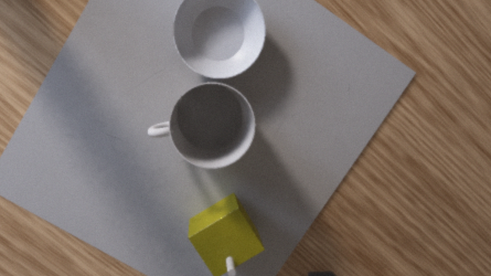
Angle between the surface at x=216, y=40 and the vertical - 90°
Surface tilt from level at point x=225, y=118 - 0°
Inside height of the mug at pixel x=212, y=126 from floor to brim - 10.3 cm
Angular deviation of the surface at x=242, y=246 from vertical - 90°
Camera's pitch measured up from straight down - 11°
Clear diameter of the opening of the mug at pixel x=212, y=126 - 8.8 cm
